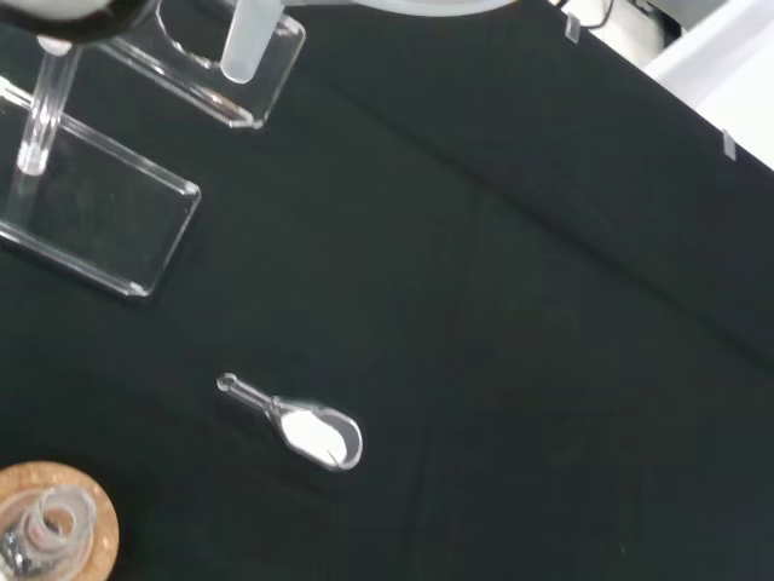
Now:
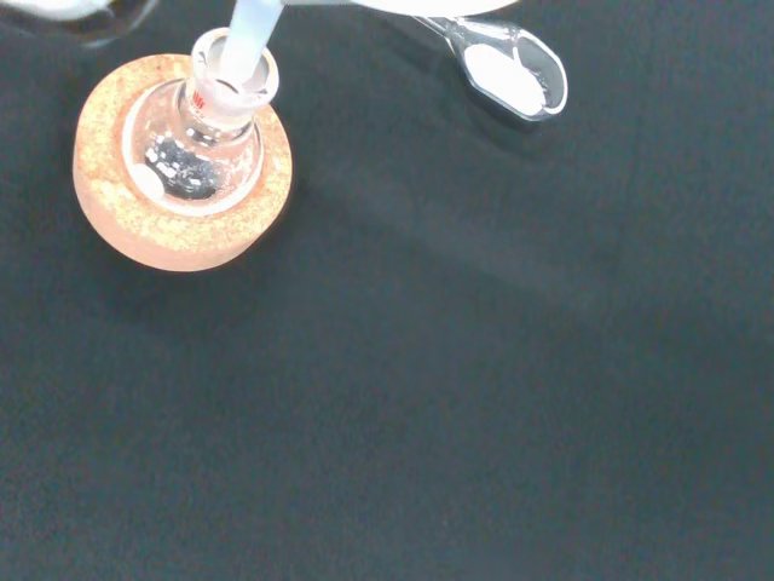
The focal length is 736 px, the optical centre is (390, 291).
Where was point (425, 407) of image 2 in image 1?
out of view
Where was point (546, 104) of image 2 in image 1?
[346, 457]
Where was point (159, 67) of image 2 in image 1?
[20, 476]
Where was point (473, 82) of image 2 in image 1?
[288, 443]
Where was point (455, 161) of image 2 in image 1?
[267, 509]
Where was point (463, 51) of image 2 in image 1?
[280, 420]
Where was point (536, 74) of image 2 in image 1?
[339, 433]
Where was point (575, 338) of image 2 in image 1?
out of view
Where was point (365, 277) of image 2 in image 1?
out of view
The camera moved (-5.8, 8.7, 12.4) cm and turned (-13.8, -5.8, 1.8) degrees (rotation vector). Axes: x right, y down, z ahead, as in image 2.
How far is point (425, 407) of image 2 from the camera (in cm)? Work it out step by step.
Match in image 1: out of view, so can't triangulate
Estimated depth ≈ 33.1 cm
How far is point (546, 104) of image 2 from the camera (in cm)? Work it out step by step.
Match in image 1: (346, 457)
Lens distortion: small
Without the rotation = (346, 457) rotated by (13.8, 5.8, -1.8) degrees = (423, 277)
Disparity in y = 277 − 104 = 173 px
Pixels from centre = 277 − 291 = -14 px
Depth = (focal length × move down − pixels from centre × move ahead) ÷ disparity = (736 × 8.7 − (-14) × 12.4) ÷ 173 = (6403.2 − (-173.6)) ÷ 173 = 6576.8 ÷ 173 = 38.0 cm
